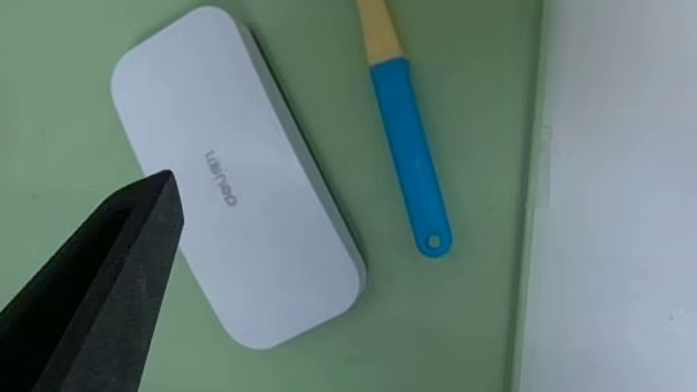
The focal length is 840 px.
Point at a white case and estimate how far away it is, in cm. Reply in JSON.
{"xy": [269, 249], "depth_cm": 32.1}
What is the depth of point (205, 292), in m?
0.330
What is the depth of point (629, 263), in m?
0.323
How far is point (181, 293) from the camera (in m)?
0.365
